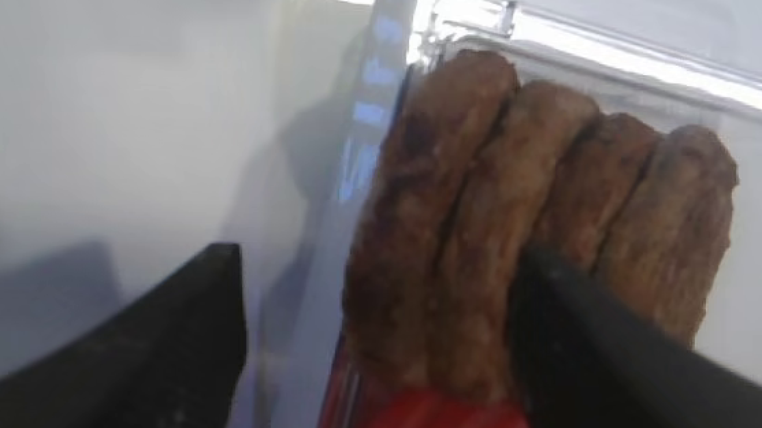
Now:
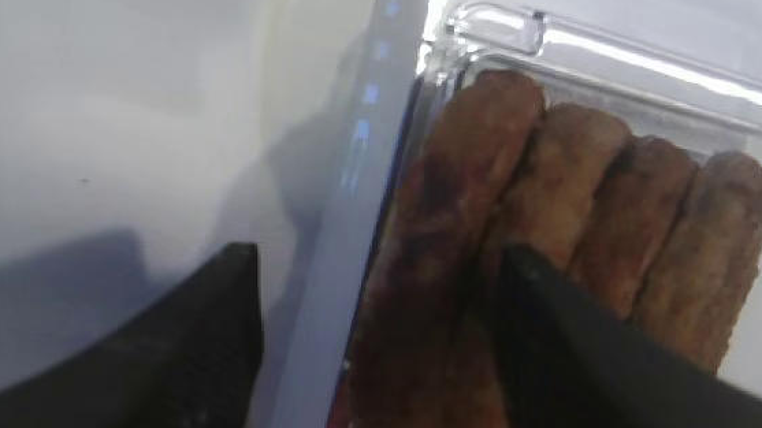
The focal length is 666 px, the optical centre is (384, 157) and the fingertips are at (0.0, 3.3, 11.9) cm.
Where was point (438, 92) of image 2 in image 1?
[426, 73]
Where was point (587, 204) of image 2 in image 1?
[551, 161]
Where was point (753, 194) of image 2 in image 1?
[706, 158]
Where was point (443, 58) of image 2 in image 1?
[430, 43]
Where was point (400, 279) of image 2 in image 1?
[384, 214]
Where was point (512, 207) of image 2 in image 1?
[485, 162]
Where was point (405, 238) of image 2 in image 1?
[389, 179]
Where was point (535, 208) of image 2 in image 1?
[504, 162]
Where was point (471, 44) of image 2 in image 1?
[452, 28]
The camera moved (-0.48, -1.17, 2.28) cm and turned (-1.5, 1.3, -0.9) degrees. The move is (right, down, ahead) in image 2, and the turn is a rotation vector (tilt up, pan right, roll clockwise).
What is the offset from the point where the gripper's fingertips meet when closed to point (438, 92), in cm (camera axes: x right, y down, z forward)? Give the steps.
Same point in image 1: (426, 73)
Lens distortion: small
With the camera's turn undone = (426, 73) rotated by (1.5, -1.3, 0.9) degrees = (412, 56)
Parallax in y = 56 − 92 = -36 px
Pixels from centre = 56 − 157 = -101 px
Depth = (focal length × move down − pixels from centre × move ahead) ÷ parallax = (666 × (-1.17) − (-101) × 2.28) ÷ (-36) = (-779.22 − (-230.28)) ÷ (-36) = -548.94 ÷ (-36) = 15.2 cm
Right of the camera = (x − centre x) × depth ÷ focal length = (438 − 384) × 15.2 ÷ 666 = 1.2 cm
Down from the camera = (y − centre y) × depth ÷ focal length = (92 − 157) × 15.2 ÷ 666 = -1.5 cm
Offset = (right, down, depth) − fingertips = (1.2, -1.5, 15.2) − (0.0, 3.3, 11.9) = (1.2, -4.8, 3.3) cm
If I closed now, would that point be between the fingertips? no
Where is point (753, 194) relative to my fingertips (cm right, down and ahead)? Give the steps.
Same point in image 1: (706, 158)
Lens distortion: small
With the camera's turn undone = (706, 158) rotated by (1.5, -1.3, 0.9) degrees = (688, 146)
Parallax in x = 688 − 753 = -65 px
Pixels from centre = 688 − 384 = 304 px
Depth = (focal length × move right − pixels from centre × move ahead) ÷ parallax = (666 × (-0.48) − 304 × 2.28) ÷ (-65) = (-319.68 − 693.12) ÷ (-65) = -1012.8 ÷ (-65) = 15.6 cm
Right of the camera = (x − centre x) × depth ÷ focal length = (753 − 384) × 15.6 ÷ 666 = 8.6 cm
Down from the camera = (y − centre y) × depth ÷ focal length = (194 − 157) × 15.6 ÷ 666 = 0.9 cm
Offset = (right, down, depth) − fingertips = (8.6, 0.9, 15.6) − (0.0, 3.3, 11.9) = (8.6, -2.4, 3.7) cm
If I closed now, would that point be between the fingertips? no
